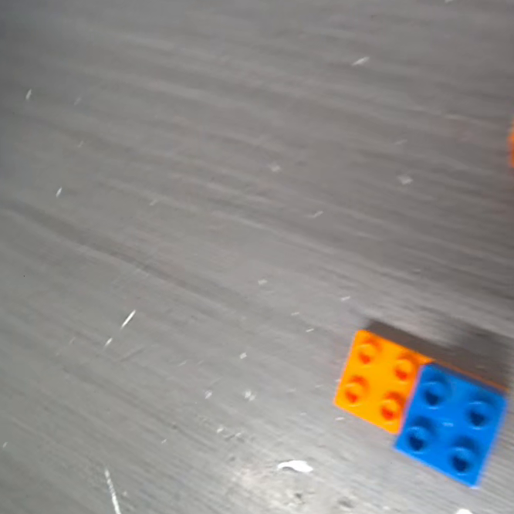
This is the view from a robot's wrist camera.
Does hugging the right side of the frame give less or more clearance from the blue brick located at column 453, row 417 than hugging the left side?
Less.
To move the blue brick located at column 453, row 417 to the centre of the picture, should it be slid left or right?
Left.
